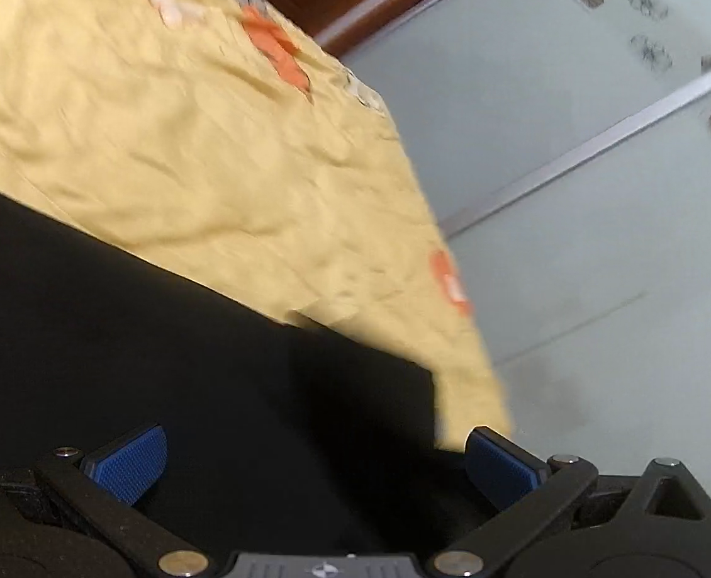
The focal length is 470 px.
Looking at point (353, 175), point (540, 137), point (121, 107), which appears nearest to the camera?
point (121, 107)

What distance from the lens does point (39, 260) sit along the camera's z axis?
136 millimetres

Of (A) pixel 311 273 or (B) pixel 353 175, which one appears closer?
(A) pixel 311 273

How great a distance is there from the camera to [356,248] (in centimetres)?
36.8

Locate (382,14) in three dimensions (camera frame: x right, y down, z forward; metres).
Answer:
(0.093, -0.819, 1.225)

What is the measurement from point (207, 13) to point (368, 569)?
42.8 cm

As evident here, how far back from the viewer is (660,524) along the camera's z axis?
0.058 metres

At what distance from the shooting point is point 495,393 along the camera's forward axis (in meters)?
0.468

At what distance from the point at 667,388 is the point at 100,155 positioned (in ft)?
2.524

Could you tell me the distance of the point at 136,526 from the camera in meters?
0.063

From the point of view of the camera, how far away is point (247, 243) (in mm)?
260

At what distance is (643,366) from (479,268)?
1.154 feet

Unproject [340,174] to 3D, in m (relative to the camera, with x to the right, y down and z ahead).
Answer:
(-0.013, -0.103, 0.416)

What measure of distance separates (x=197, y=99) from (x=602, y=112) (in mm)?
821

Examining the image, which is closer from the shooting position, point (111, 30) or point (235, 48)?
point (111, 30)

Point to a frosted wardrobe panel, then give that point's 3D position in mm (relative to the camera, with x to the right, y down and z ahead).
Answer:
[643,210], at (503, -142, 696)

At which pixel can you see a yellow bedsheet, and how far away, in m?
(109, 116), 0.207 m

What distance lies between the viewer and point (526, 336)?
76.9cm

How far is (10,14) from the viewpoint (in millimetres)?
169
